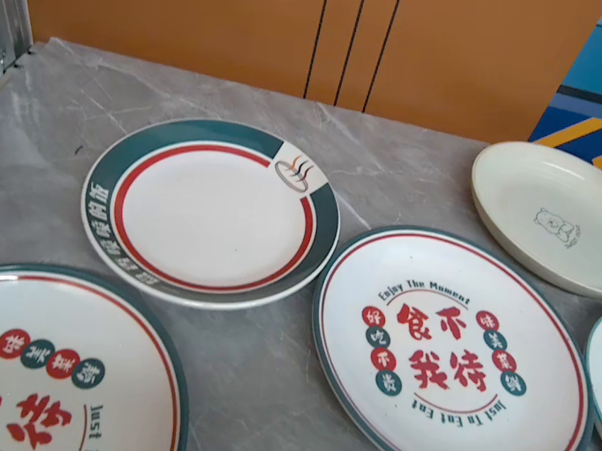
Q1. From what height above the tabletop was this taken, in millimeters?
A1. approx. 284 millimeters

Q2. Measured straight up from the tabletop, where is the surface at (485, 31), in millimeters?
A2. approx. 109 millimeters

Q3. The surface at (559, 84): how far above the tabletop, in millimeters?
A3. approx. 77 millimeters

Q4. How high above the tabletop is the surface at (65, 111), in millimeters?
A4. approx. 0 millimeters

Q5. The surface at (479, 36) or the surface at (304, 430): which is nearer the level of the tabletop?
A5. the surface at (304, 430)

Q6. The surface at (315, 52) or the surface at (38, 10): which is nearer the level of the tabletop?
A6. the surface at (38, 10)

